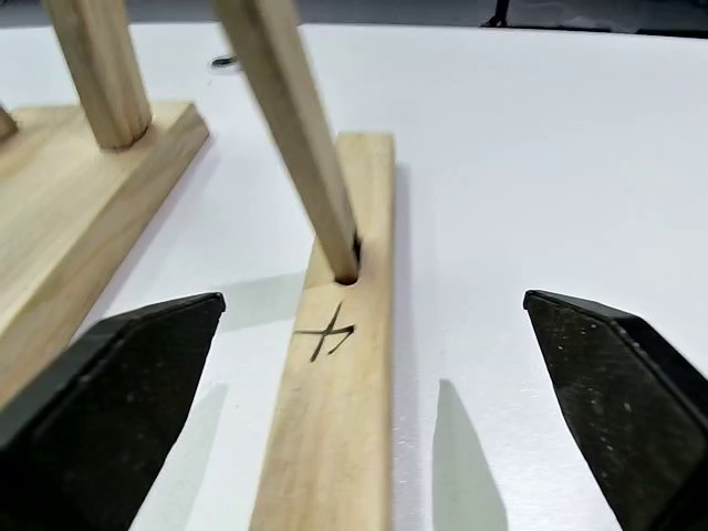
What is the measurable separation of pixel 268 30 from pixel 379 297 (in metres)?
0.089

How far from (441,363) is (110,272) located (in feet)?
0.558

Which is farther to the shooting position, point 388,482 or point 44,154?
point 44,154

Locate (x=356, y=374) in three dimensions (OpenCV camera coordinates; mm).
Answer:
(-3, 31, 113)

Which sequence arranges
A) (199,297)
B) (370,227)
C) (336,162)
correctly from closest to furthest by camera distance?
1. (199,297)
2. (336,162)
3. (370,227)

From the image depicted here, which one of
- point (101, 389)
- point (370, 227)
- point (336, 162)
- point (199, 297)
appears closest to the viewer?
point (101, 389)

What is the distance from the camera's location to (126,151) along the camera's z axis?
197 mm

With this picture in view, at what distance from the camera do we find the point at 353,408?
0.106 m

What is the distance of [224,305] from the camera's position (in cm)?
9.7

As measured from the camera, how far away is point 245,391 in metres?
0.133

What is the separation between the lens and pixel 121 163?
0.619 feet

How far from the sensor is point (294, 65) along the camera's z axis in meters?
0.084

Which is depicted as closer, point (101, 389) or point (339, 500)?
point (101, 389)

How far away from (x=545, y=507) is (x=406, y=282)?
3.88 inches

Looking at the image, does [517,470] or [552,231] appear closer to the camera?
[517,470]

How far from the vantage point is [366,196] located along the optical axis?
0.173 meters

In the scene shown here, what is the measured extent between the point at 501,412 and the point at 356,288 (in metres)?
0.071

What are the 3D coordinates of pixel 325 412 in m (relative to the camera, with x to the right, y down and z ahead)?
(-0.013, 0.041, 0.105)

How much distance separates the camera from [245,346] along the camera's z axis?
14.6 centimetres

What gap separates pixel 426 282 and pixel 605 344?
0.327 feet

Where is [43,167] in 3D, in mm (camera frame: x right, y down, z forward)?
(-182, -65, 188)

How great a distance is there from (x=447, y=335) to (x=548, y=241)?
0.266ft

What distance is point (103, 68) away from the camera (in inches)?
6.64
